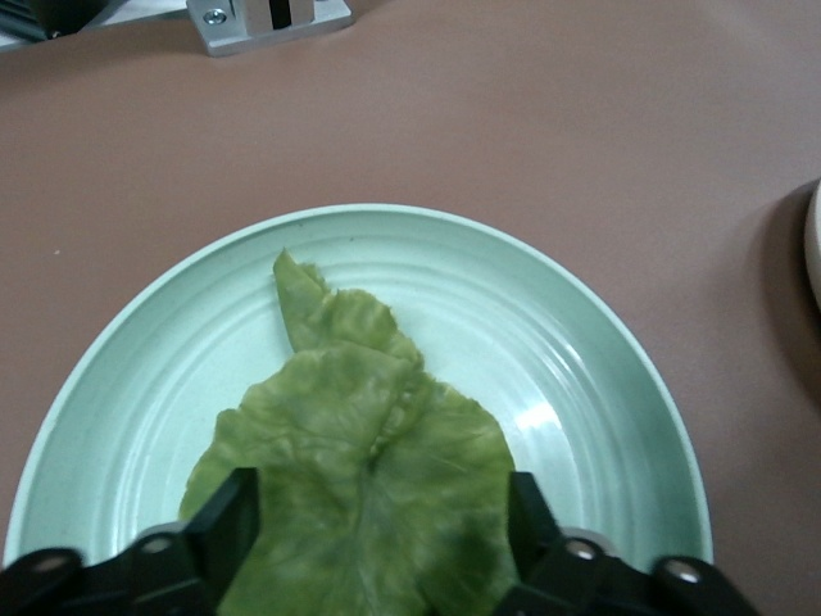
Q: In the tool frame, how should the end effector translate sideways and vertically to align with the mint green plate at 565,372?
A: right: 6.4 cm / up: 4.0 cm
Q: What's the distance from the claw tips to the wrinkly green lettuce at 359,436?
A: 2.7 cm
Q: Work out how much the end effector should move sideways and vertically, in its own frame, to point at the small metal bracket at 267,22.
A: left: 6.6 cm / up: 20.5 cm
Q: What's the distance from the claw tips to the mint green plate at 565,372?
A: 7.7 cm
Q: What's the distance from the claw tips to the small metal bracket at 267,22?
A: 24.2 cm
